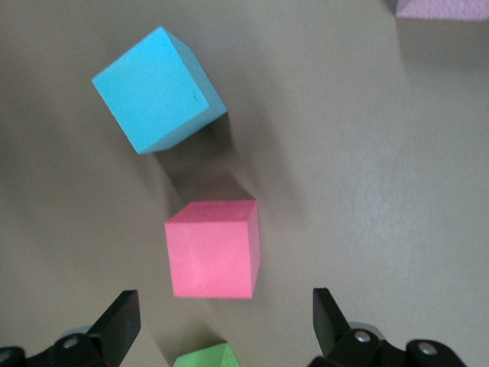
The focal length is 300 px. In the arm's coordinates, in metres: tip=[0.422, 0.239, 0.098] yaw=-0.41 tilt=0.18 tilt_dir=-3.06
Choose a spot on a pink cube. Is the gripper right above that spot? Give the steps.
Pink cube: pixel (212, 236)
Spot straight below the gripper: (239, 258)
Error right in the image ~ -0.018 m
Error up in the image ~ 0.015 m
Image right, in the arm's axes = (cos(yaw), sin(yaw)) = (cos(-0.41), sin(-0.41)) = (0.917, -0.399)
Image up, in the arm's axes = (-sin(yaw), cos(yaw)) = (0.399, 0.917)
Move = error right * image right + error up * image up = -0.018 * (0.917, -0.399) + 0.015 * (0.399, 0.917) = (-0.011, 0.021) m
Goal = tip + move = (0.422, 0.239) + (-0.011, 0.021) = (0.411, 0.260) m
Length of the move = sqrt((-0.011)**2 + 0.021**2) = 0.024 m
Lined up (within 0.02 m)? 0.024 >= 0.02, so no
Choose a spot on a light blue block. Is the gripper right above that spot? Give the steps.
Light blue block: pixel (157, 89)
Spot straight below the gripper: (239, 258)
Error right in the image ~ -0.052 m
Error up in the image ~ 0.114 m
Image right, in the arm's axes = (cos(yaw), sin(yaw)) = (cos(-0.41), sin(-0.41)) = (0.917, -0.399)
Image up, in the arm's axes = (-sin(yaw), cos(yaw)) = (0.399, 0.917)
Move = error right * image right + error up * image up = -0.052 * (0.917, -0.399) + 0.114 * (0.399, 0.917) = (-0.002, 0.125) m
Goal = tip + move = (0.422, 0.239) + (-0.002, 0.125) = (0.420, 0.364) m
Length of the move = sqrt((-0.002)**2 + 0.125**2) = 0.125 m
Lined up (within 0.02 m)? 0.125 >= 0.02, so no
